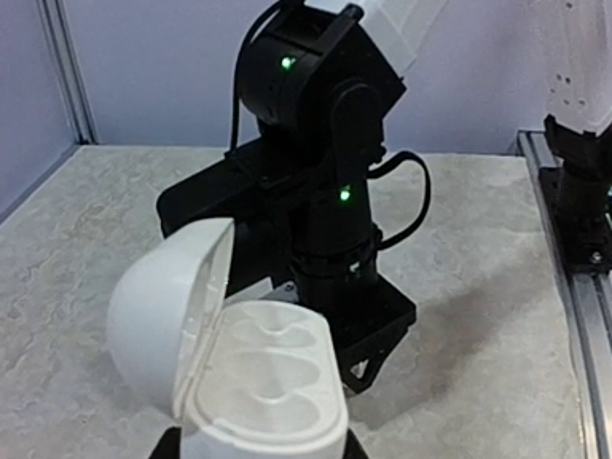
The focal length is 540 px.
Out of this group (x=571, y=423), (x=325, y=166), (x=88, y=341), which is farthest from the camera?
(x=88, y=341)

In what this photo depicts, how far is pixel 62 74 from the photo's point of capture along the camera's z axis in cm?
84.1

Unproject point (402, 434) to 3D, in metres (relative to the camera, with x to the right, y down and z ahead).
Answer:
(0.076, 0.160, 0.399)

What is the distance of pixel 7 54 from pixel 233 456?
0.827 meters

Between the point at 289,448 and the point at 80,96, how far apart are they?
3.081ft

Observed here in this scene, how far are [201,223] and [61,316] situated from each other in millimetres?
501

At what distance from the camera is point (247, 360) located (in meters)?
0.087

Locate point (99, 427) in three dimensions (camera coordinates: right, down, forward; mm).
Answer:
(-169, 171, 414)

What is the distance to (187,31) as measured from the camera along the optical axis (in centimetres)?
77.4

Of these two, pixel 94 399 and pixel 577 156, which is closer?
pixel 94 399

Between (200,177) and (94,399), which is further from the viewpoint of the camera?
(94,399)

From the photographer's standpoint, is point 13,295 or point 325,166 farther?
point 13,295

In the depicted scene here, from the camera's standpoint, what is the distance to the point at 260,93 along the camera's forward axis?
11.24 inches

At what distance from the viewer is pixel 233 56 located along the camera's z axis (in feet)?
2.578

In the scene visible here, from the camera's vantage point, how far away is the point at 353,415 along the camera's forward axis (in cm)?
41.9

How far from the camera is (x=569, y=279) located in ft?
1.698

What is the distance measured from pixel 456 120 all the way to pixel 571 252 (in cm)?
31.8

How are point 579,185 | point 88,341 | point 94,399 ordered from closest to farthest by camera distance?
point 94,399 → point 88,341 → point 579,185

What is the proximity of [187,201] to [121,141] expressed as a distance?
0.708m

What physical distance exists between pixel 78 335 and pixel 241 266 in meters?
0.296

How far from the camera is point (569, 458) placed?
360 millimetres

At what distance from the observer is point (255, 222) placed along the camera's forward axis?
0.294 m

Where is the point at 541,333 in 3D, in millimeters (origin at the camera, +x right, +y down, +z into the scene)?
(217, 99, 464)
